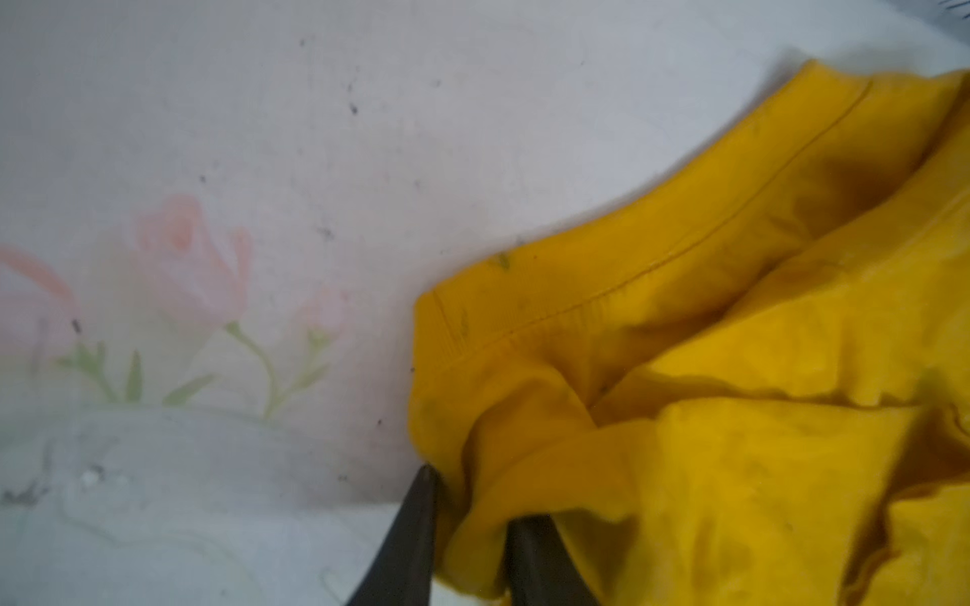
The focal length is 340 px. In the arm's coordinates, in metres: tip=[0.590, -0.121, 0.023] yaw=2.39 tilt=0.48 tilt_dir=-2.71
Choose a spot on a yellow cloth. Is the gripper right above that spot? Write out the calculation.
Yellow cloth: pixel (692, 375)
Going straight down, the gripper lands at: (469, 488)
Error right in the image ≈ 0.069 m
Error up in the image ≈ 0.027 m
Image right, in the arm's axes = (cos(yaw), sin(yaw)) = (cos(2.39), sin(2.39)) = (-0.731, 0.683)
Image up, in the arm's axes = (-sin(yaw), cos(yaw)) = (-0.683, -0.731)
Move = error right · image right + error up · image up = 0.069 · (-0.731, 0.683) + 0.027 · (-0.683, -0.731) = (-0.069, 0.027) m
New position = tip + move = (0.590, -0.121) + (-0.069, 0.027) = (0.521, -0.094) m
Distance to move = √((-0.069)² + 0.027²) = 0.074 m
Lined up (within 0.02 m)? 0.074 ≥ 0.02, so no
